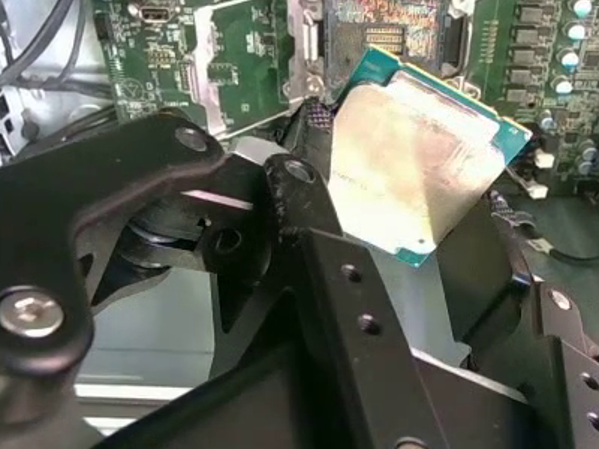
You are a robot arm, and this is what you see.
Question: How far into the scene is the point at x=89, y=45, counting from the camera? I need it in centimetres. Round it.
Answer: 32

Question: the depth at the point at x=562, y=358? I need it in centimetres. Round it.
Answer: 9

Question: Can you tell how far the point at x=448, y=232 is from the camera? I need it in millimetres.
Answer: 149

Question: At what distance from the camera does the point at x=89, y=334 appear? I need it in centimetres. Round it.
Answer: 7

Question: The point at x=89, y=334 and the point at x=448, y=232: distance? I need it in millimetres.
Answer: 103

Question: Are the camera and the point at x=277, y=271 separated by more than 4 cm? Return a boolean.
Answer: true

